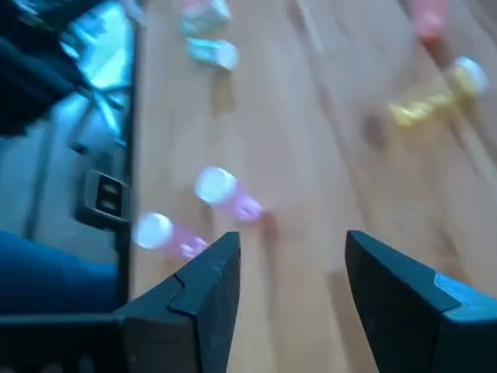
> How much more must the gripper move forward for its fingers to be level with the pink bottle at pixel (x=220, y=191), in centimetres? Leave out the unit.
12.4
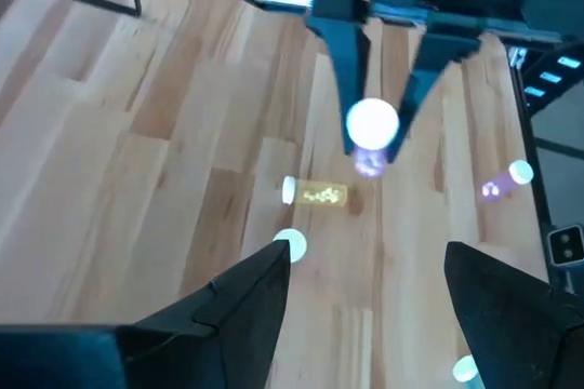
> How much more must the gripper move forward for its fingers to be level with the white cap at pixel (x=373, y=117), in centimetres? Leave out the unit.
9.0
